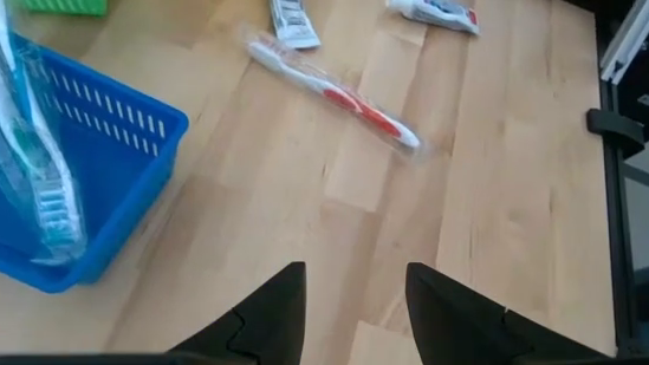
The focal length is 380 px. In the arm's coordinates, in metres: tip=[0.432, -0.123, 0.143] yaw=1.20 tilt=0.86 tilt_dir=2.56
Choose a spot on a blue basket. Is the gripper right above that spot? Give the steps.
Blue basket: at (122, 129)
Spot straight below the gripper: (285, 354)
Gap right in the picture ≈ -0.116 m
Gap up in the picture ≈ 0.129 m
Picture right, in the arm's axes = (cos(yaw), sin(yaw)) = (cos(1.20), sin(1.20)) = (0.362, 0.932)
Picture up, in the arm's axes = (-sin(yaw), cos(yaw)) = (-0.932, 0.362)
Move = gap right × picture right + gap up × picture up = -0.116 × (0.362, 0.932) + 0.129 × (-0.932, 0.362) = (-0.162, -0.061) m
New position = tip + move = (0.432, -0.123) + (-0.162, -0.061) = (0.270, -0.184) m
Length of the move = √((-0.162)² + (-0.061)²) = 0.173 m
Lined up (within 0.02 m)? 0.173 ≥ 0.02, so no
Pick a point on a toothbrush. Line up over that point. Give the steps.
Toothbrush: at (266, 51)
Spot straight below the gripper: (285, 354)
Gap right in the picture ≈ -0.031 m
Gap up in the picture ≈ 0.229 m
Picture right, in the arm's axes = (cos(yaw), sin(yaw)) = (cos(1.20), sin(1.20)) = (0.362, 0.932)
Picture up, in the arm's axes = (-sin(yaw), cos(yaw)) = (-0.932, 0.362)
Move = gap right × picture right + gap up × picture up = -0.031 × (0.362, 0.932) + 0.229 × (-0.932, 0.362) = (-0.225, 0.054) m
New position = tip + move = (0.432, -0.123) + (-0.225, 0.054) = (0.207, -0.069) m
Length of the move = √((-0.225)² + 0.054²) = 0.231 m
Lined up before moving (within 0.02 m)? 0.231 ≥ 0.02, so no
